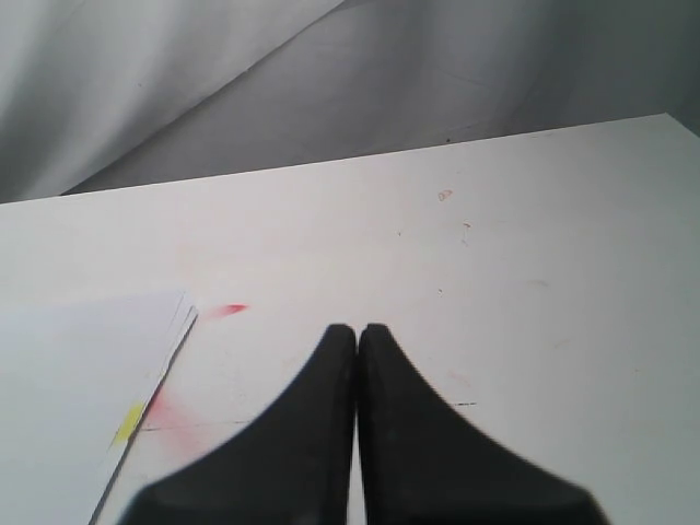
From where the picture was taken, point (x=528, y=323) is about 38 cm away.
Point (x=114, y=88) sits 92 cm from the camera.
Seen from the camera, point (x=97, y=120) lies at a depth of 95 cm.
